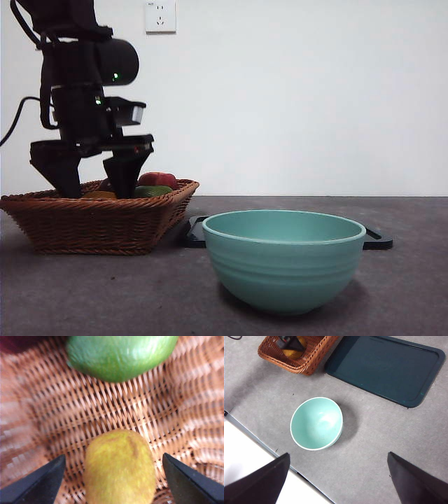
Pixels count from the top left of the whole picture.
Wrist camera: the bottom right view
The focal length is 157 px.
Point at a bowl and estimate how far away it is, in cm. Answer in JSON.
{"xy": [316, 423], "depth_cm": 39.6}
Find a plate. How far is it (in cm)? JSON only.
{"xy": [386, 369], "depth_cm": 39.4}
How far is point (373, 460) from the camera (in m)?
0.334
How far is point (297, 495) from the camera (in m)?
0.349
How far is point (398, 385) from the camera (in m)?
0.371
